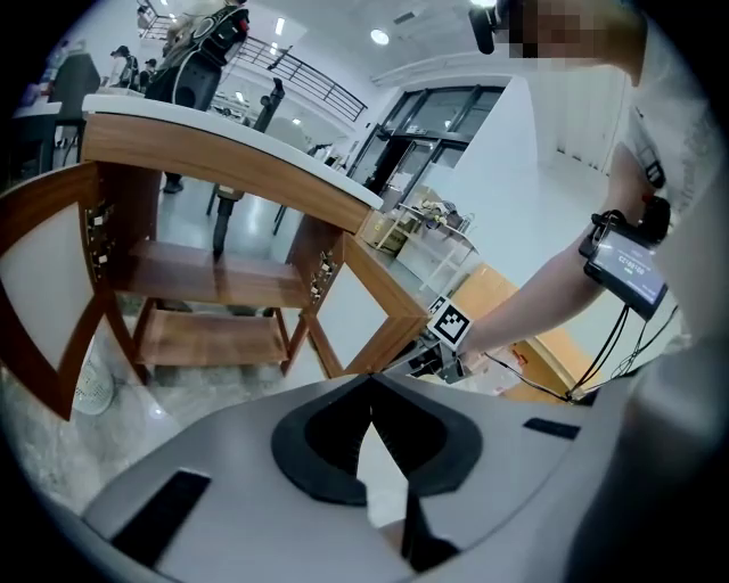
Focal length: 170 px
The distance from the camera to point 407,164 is 3.3 meters.
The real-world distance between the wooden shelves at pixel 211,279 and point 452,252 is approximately 1.9 meters.
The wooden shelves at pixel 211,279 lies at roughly 0.4 meters from the camera.
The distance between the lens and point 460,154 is 2.5 meters.
